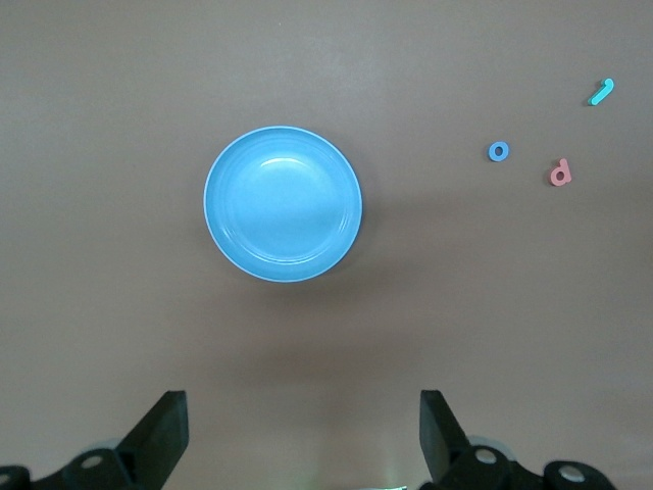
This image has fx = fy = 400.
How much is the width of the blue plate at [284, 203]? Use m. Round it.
0.20 meters.
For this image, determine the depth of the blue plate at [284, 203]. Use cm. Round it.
51 centimeters.
